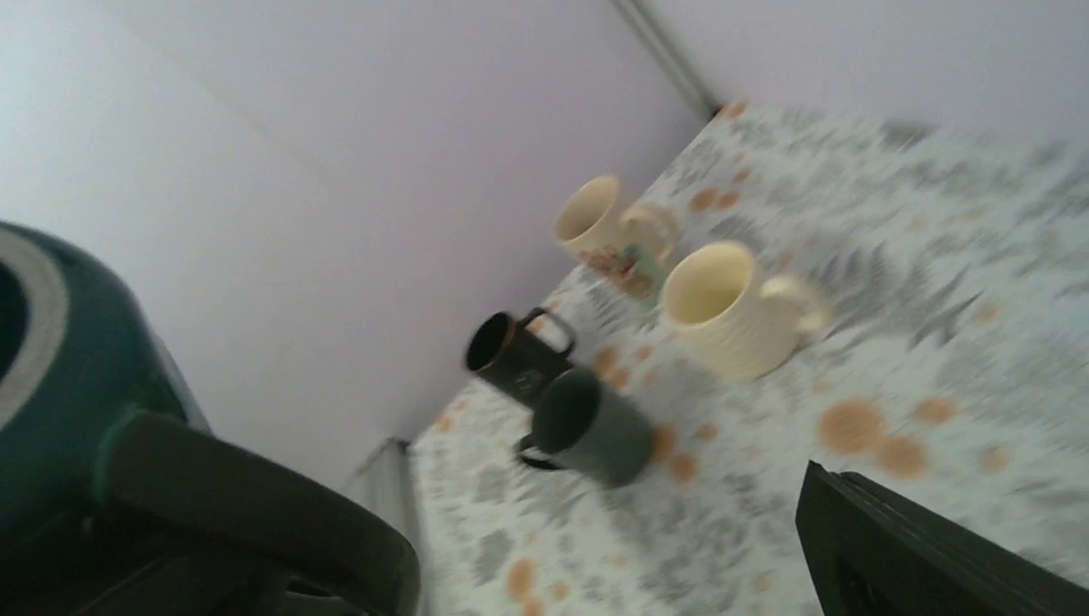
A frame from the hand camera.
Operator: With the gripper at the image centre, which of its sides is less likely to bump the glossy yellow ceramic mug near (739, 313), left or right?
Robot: left
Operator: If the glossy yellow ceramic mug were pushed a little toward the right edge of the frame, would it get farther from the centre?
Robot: yes
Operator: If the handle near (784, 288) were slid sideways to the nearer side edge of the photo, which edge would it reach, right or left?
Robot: right
